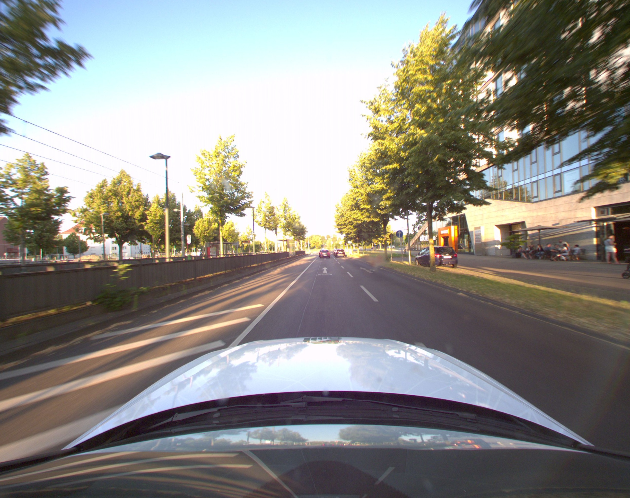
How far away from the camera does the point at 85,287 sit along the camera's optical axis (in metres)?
5.23

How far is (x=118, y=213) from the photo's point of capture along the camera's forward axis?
30843 mm

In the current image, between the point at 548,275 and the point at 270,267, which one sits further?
the point at 270,267

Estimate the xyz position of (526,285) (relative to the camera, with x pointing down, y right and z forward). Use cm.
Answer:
(131, 716, 817)

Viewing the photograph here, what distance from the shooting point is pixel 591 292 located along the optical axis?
756cm

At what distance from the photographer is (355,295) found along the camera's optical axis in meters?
7.76

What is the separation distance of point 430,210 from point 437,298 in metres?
7.67

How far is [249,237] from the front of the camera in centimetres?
5345

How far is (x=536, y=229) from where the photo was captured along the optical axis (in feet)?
67.5

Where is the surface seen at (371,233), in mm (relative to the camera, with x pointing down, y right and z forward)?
(-2485, 9041, 40891)

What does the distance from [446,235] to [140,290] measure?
38525 mm

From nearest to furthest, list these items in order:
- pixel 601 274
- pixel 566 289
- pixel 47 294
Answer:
pixel 47 294
pixel 566 289
pixel 601 274

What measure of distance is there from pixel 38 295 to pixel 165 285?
366 centimetres

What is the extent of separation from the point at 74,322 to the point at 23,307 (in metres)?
0.81

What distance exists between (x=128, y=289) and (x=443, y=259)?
1705 centimetres

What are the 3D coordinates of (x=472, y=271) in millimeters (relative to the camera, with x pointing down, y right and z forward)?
(1425, 9063, 13954)

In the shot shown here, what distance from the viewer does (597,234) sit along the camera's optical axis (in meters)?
16.5

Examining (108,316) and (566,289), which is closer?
(108,316)

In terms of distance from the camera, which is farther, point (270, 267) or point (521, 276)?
point (270, 267)

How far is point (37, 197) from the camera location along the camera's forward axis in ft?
42.9

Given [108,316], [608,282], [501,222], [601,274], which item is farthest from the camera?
[501,222]

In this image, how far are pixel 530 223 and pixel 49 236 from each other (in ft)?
152

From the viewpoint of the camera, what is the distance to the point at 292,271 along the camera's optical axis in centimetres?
1662
